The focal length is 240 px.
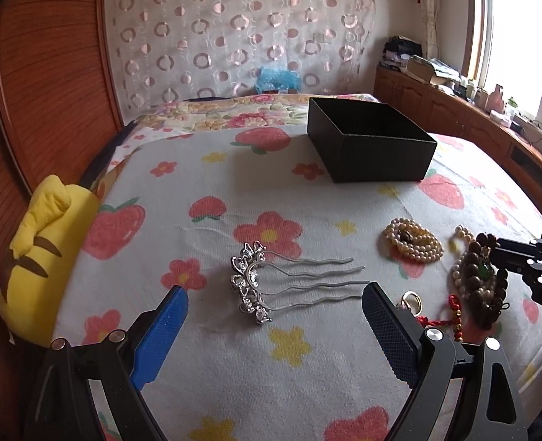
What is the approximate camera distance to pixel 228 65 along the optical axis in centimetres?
167.4

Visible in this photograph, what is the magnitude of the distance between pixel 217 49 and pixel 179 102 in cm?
79.2

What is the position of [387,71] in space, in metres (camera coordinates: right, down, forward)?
(1.067, -1.373, 1.658)

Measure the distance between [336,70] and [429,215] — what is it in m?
2.117

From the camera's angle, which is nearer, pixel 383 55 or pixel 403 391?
pixel 403 391

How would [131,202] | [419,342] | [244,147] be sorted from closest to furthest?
[419,342] < [131,202] < [244,147]

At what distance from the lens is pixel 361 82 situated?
1879 millimetres

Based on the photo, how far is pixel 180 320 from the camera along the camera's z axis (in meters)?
0.102

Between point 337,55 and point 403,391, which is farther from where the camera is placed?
point 337,55

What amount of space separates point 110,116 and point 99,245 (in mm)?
1114

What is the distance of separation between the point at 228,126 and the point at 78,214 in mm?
807

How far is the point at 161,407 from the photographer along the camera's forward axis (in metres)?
0.096

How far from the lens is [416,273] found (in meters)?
0.162

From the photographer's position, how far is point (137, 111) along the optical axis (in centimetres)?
175.7

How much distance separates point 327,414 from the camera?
9.7 centimetres

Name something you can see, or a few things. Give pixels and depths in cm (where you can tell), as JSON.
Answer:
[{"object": "wooden headboard", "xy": [46, 96]}, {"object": "silver hair comb", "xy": [252, 276], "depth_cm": 15.5}, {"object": "yellow plush toy", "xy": [43, 253]}, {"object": "wooden cabinet", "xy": [468, 115]}]

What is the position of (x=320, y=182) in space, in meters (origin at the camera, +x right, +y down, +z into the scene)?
(0.052, -0.040, 0.244)

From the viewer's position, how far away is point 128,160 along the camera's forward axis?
295mm
